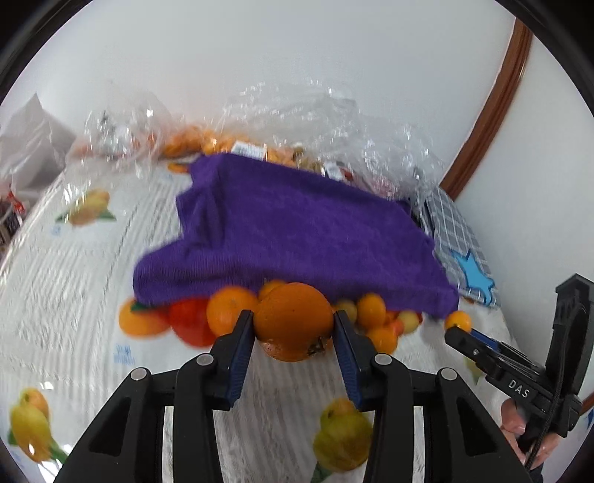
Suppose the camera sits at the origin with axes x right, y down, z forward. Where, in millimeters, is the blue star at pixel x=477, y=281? 378, 47, 353
